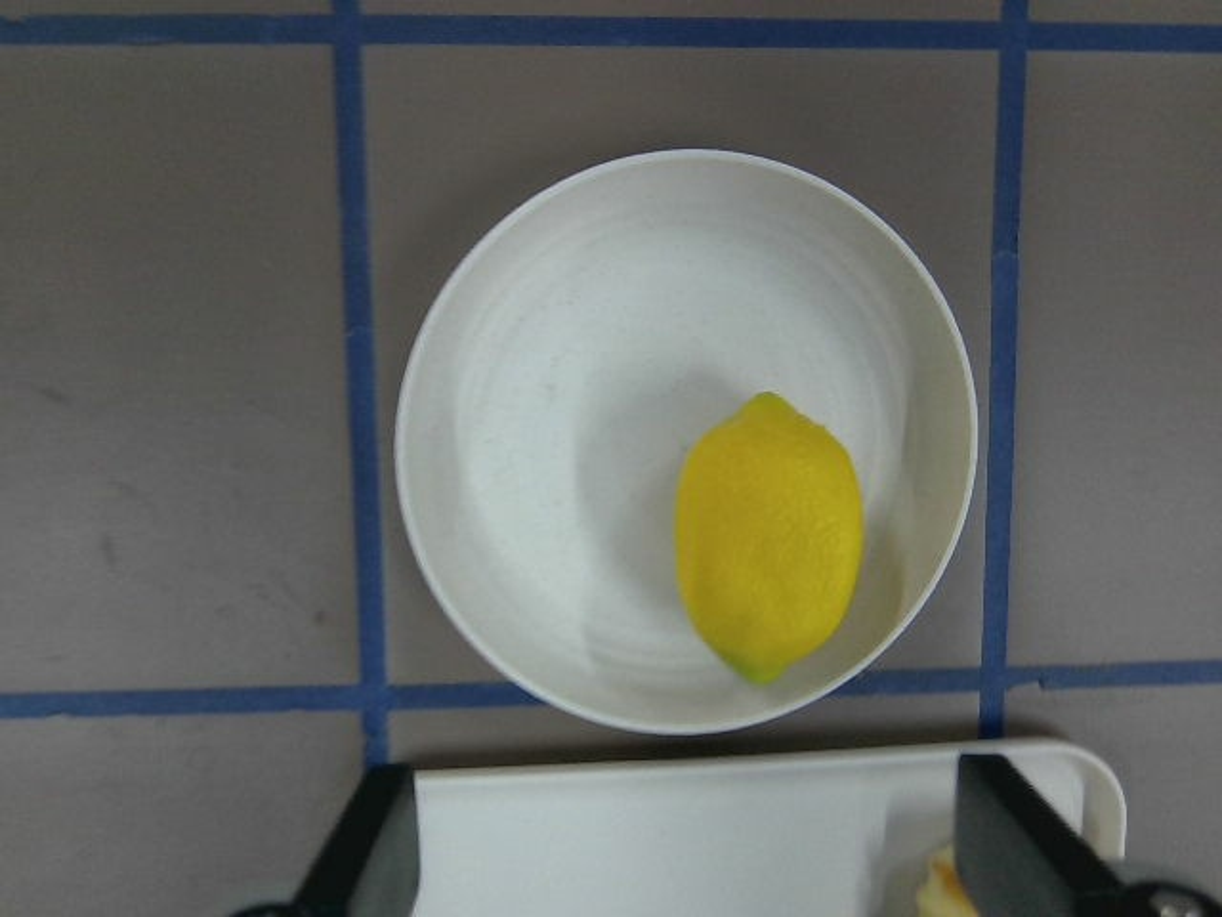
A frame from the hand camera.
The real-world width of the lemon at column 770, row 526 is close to 2.7 in.
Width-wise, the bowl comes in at 7.7 in.
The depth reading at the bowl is 12.4 in.
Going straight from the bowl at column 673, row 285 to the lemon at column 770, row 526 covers 3.8 in.
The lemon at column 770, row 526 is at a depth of 10.7 in.
